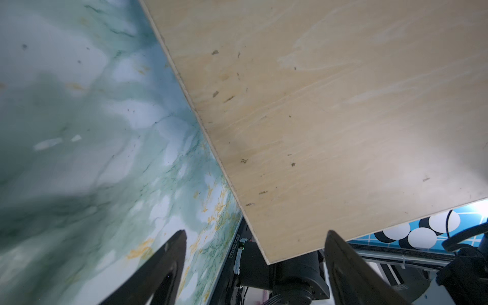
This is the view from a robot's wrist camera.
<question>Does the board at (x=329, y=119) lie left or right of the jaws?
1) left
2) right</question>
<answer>2)</answer>
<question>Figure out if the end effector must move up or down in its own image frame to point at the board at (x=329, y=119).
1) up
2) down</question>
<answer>1)</answer>
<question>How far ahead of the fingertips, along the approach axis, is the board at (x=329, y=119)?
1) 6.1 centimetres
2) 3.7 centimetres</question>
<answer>1)</answer>
